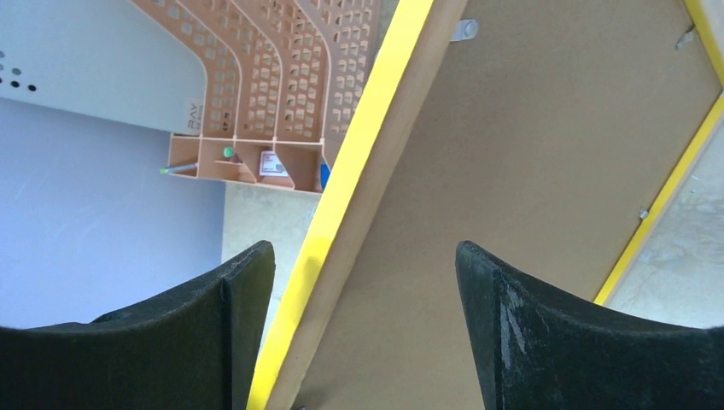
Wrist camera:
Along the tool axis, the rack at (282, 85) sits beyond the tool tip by 344 mm.
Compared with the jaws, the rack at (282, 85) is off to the left.
